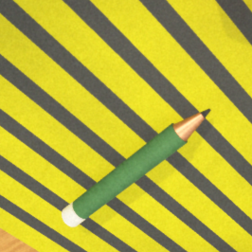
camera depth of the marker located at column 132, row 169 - 15 cm.
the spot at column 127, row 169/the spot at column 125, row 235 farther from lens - The spot at column 125, row 235.
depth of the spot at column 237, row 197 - 17 cm.
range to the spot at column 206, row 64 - 14 cm.
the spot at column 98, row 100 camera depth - 15 cm.
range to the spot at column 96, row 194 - 16 cm.
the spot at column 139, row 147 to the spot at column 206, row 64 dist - 6 cm.
